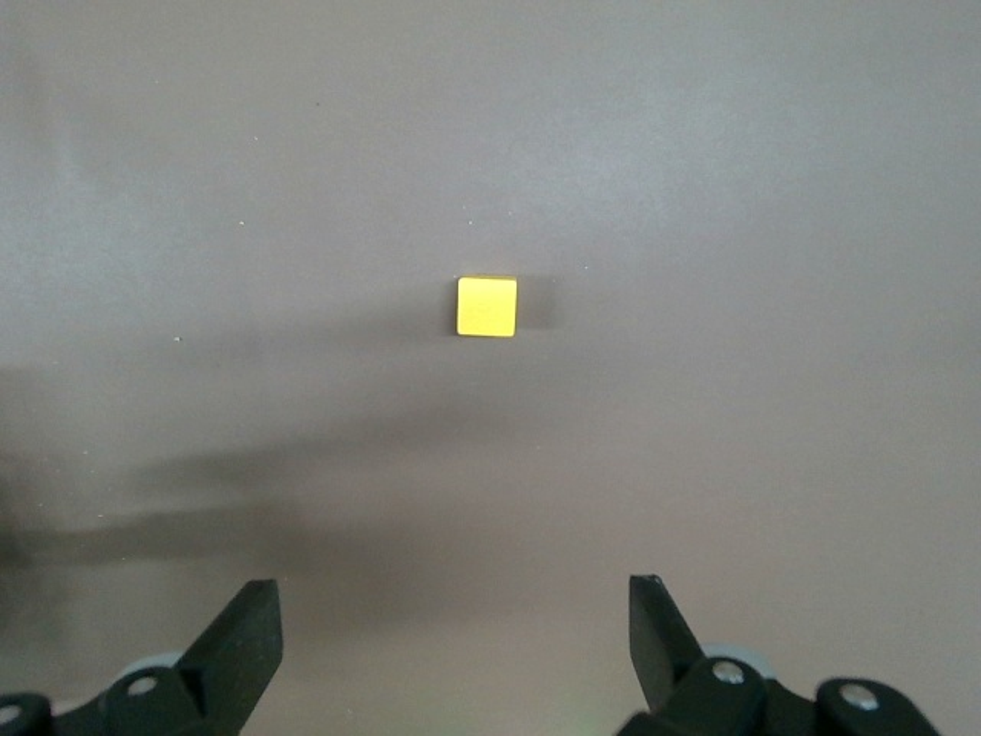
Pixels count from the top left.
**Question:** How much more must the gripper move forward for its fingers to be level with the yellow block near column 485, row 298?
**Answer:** 0.366 meters

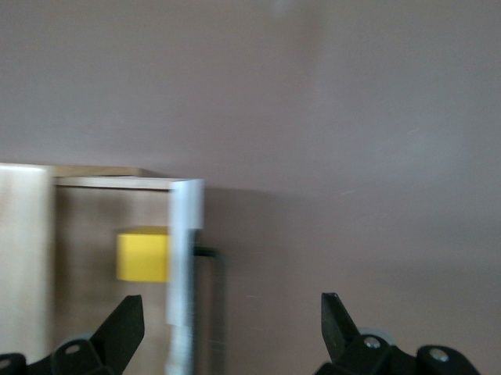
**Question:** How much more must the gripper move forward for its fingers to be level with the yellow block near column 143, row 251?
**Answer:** 0.129 meters

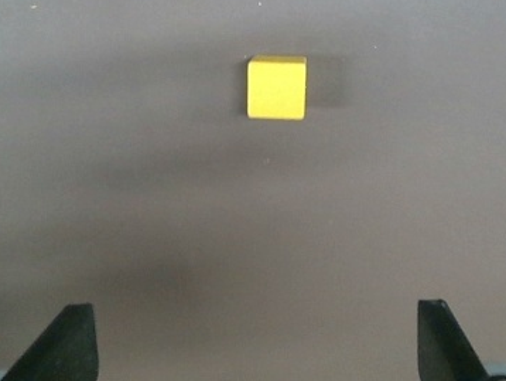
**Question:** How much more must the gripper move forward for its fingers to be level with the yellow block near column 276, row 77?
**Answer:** 0.321 meters

